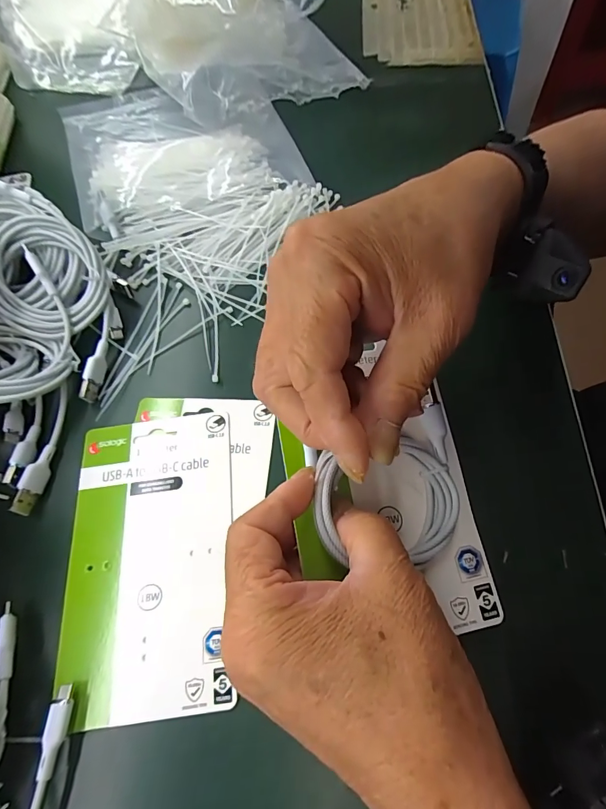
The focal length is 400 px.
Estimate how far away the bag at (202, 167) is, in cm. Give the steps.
Edges: (73, 179), (285, 125)
Real size ≈ 20.9 cm
Size in pixels = sqrt((285 - 73)^2 + (179 - 125)^2) = 219 px
Depth = focal length * real size / size in pixels = 400 * 20.9 / 219 = 38.2 cm
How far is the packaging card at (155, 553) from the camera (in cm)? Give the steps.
Edges: (141, 421), (147, 722)
Real size ≈ 18.3 cm
Size in pixels = sqrt((147 - 141)^2 + (722 - 421)^2) = 301 px
Depth = focal length * real size / size in pixels = 400 * 18.3 / 301 = 24.3 cm
